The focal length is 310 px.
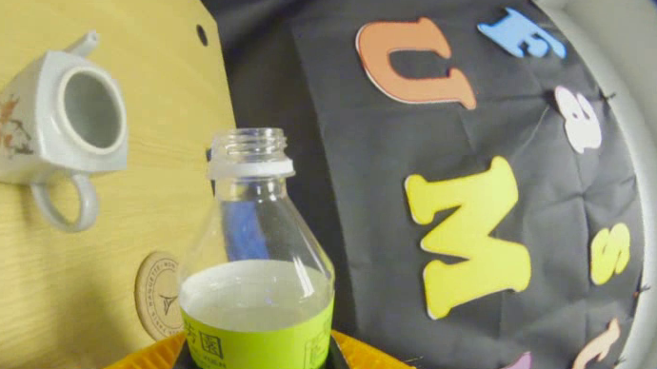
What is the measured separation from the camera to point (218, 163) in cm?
10.2

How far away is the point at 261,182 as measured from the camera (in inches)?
4.16

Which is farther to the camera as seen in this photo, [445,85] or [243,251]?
[445,85]

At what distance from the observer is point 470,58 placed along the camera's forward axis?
0.80 meters

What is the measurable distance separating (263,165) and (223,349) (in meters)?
0.08

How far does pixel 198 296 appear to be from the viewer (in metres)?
0.09

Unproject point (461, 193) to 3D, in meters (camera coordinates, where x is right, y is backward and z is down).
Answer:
(0.325, -0.692, 0.020)

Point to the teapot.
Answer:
[54,122]

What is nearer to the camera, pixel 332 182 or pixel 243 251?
pixel 243 251

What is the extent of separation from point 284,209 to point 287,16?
87.8cm

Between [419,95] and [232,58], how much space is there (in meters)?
0.50

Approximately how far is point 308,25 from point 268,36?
12.1 centimetres

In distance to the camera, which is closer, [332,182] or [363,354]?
[363,354]

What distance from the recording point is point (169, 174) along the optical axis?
326mm

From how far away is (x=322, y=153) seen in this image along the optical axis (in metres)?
0.69

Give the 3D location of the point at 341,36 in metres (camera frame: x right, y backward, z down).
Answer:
(0.056, -0.764, -0.467)

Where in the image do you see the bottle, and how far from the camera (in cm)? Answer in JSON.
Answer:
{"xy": [256, 298], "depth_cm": 9.2}

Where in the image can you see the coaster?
(158, 294)

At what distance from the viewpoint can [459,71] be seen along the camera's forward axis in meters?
0.78

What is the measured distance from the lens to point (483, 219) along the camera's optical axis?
67.9 cm
